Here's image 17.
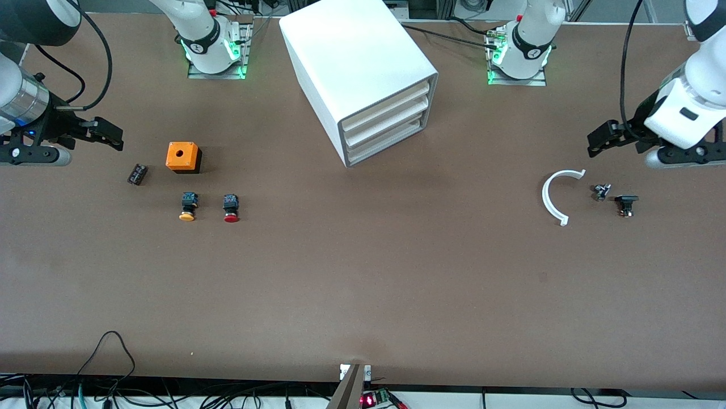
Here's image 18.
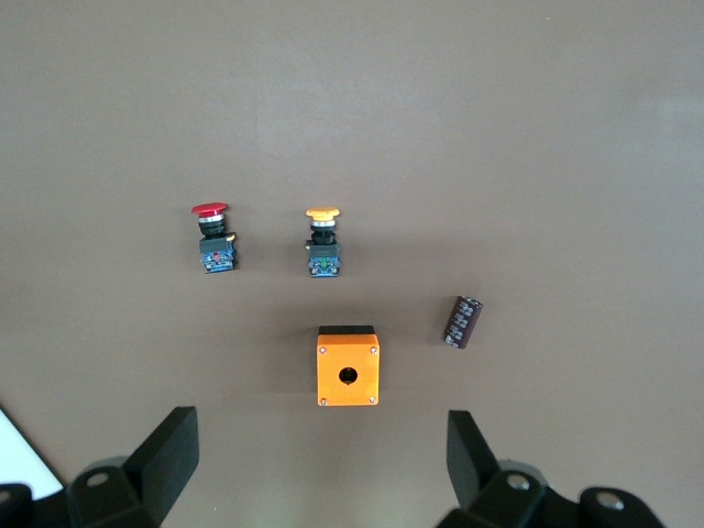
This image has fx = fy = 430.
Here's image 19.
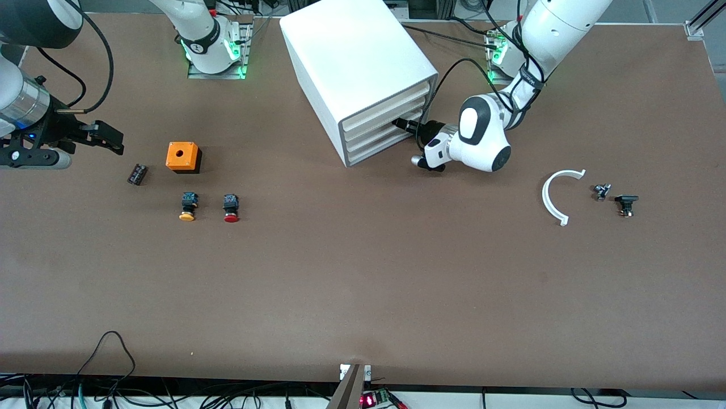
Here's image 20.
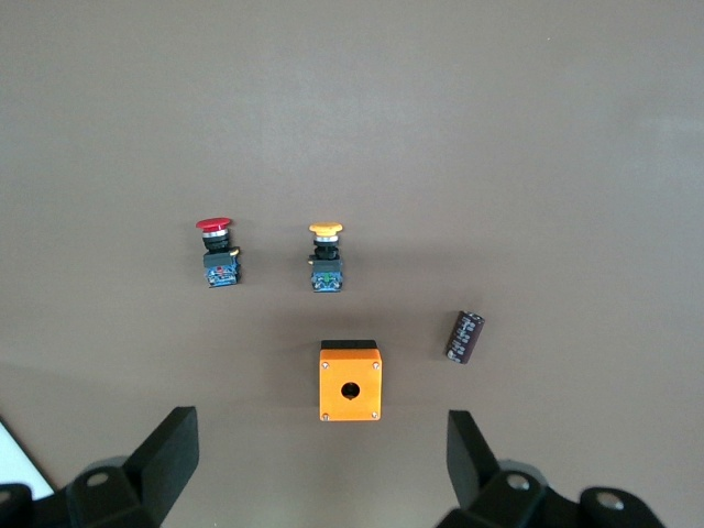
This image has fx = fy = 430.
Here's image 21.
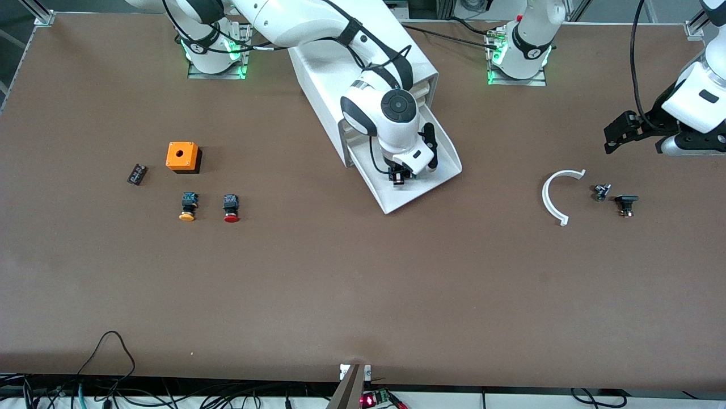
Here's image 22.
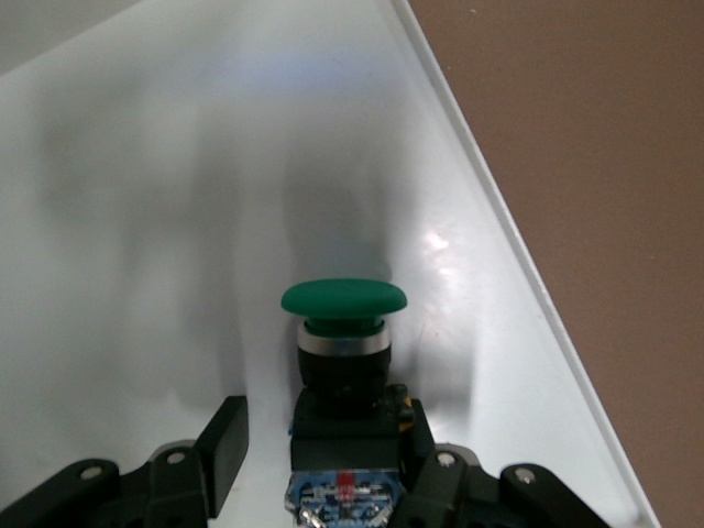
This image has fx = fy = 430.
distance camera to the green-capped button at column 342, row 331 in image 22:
13.0 cm
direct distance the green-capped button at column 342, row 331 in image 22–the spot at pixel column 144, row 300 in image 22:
7.7 cm
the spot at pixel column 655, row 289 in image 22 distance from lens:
21.7 cm
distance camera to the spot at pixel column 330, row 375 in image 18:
49.4 cm
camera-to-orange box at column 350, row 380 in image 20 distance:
49.2 cm
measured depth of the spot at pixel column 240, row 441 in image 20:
57.3 cm
